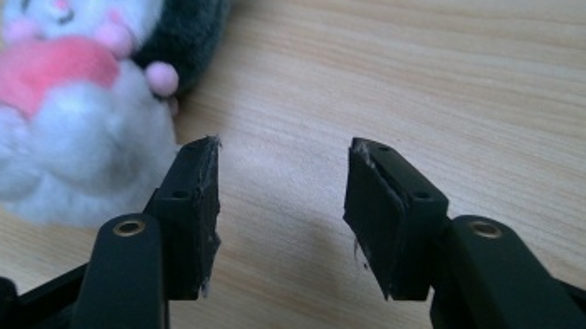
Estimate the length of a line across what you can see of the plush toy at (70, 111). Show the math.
Real span ≈ 5.1 cm
Opposite edges: (21, 216), (104, 41)
Span in the image = √((104 - 21)² + (216 - 41)²) = 194 px
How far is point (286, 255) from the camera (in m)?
0.12
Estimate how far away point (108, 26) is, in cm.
9.9
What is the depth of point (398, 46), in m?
0.15
